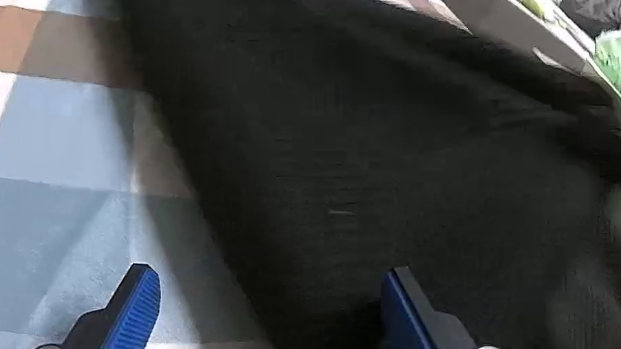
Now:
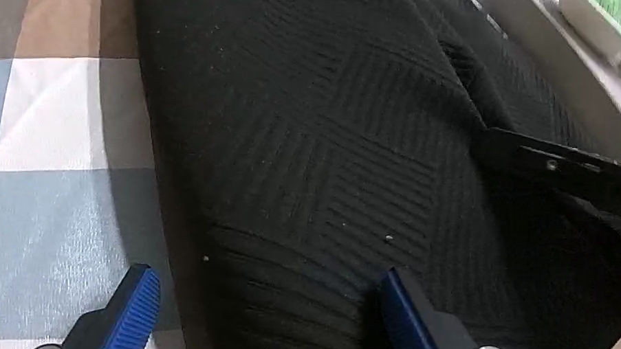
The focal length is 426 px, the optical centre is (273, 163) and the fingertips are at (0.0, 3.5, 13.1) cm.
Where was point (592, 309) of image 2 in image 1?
[610, 322]
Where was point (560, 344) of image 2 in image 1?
out of view
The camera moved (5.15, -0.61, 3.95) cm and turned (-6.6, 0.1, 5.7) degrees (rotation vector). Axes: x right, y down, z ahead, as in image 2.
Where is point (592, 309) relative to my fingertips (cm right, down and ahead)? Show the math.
In image 1: (610, 322)
Lens distortion: too large to triangulate
Estimated depth ~ 17.3 cm
Right of the camera ~ 17.4 cm
Down from the camera ~ 8.0 cm
From the fingertips = (right, down, depth) - fingertips = (17.4, 8.0, 17.3) - (0.0, 3.5, 13.1) = (17.4, 4.5, 4.2) cm
Between the fingers? no
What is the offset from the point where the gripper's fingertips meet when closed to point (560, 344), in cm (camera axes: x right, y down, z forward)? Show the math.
In image 1: out of view, so can't triangulate
Estimated depth ~ 16.3 cm
Right of the camera ~ 14.4 cm
Down from the camera ~ 9.1 cm
From the fingertips = (right, down, depth) - fingertips = (14.4, 9.1, 16.3) - (0.0, 3.5, 13.1) = (14.4, 5.6, 3.2) cm
Between the fingers? no
